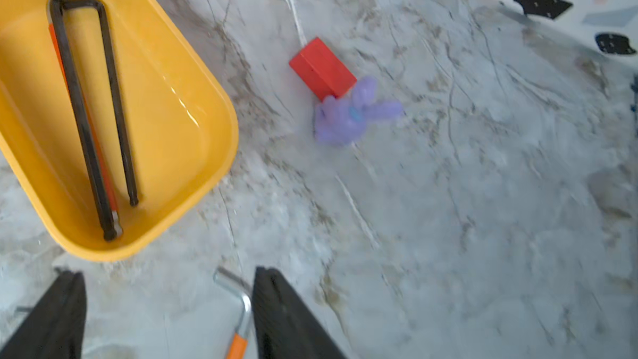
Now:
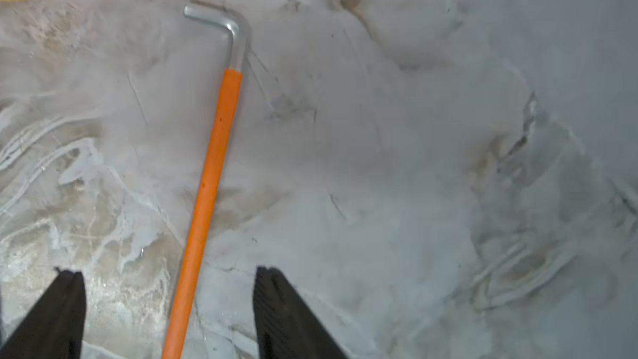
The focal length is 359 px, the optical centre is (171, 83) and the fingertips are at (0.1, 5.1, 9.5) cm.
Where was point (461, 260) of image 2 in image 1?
out of view
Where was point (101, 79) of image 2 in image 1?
[144, 314]
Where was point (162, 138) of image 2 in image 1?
out of view
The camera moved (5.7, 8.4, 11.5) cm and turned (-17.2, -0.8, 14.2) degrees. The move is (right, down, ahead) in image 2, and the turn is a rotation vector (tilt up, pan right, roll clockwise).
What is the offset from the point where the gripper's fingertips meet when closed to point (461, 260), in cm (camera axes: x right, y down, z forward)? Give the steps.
Match in image 1: out of view, so can't triangulate
Depth by eye ≈ 21.7 cm
Right of the camera ≈ 17.6 cm
Down from the camera ≈ 10.0 cm
From the fingertips = (right, down, depth) − fingertips = (17.6, 10.0, 21.7) − (0.1, 5.1, 9.5) = (17.5, 4.9, 12.2) cm
Would closing now pinch that exact spot? no
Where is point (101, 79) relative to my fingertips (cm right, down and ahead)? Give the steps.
Match in image 1: (144, 314)
Lens distortion: small, but non-square pixels can throw off triangulation
Depth by eye ≈ 21.6 cm
Right of the camera = (x − centre x) × depth / focal length = (101 − 171) × 21.6 / 359 = -4.2 cm
Down from the camera = (y − centre y) × depth / focal length = (79 − 83) × 21.6 / 359 = -0.2 cm
From the fingertips = (right, down, depth) − fingertips = (-4.2, -0.2, 21.6) − (0.1, 5.1, 9.5) = (-4.3, -5.3, 12.1) cm
Would closing now pinch that exact spot? no
